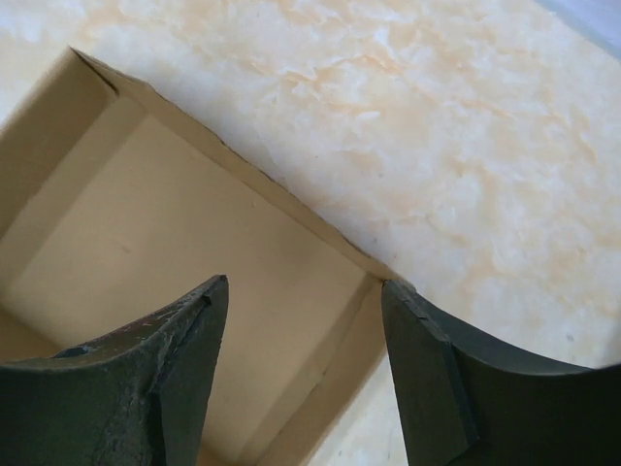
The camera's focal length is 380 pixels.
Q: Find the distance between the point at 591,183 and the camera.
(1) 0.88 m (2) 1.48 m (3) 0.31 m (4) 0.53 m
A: (3)
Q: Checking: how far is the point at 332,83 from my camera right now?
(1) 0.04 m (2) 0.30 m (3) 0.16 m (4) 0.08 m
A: (2)
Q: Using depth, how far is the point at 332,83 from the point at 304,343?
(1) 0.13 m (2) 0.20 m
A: (2)
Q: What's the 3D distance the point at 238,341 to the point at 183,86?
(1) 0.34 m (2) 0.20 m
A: (2)
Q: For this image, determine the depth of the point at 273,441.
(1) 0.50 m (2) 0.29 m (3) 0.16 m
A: (2)
